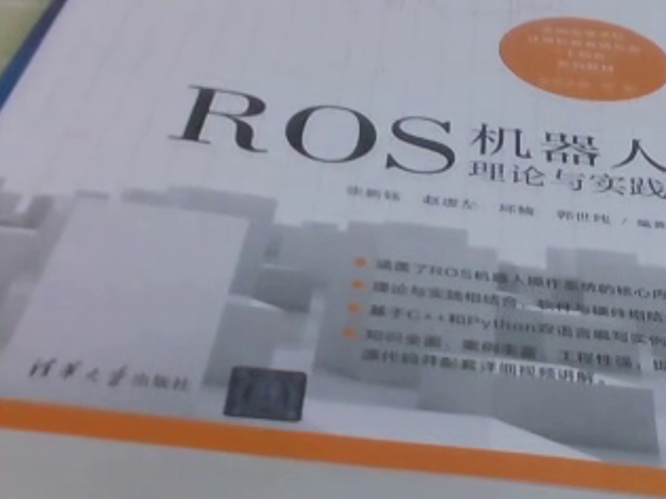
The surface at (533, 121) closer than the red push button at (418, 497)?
Not found
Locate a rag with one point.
Not in view
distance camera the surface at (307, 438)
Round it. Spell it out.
Ten inches
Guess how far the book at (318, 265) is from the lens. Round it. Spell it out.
Twelve inches
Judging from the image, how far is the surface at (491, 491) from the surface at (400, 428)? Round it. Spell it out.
One inch
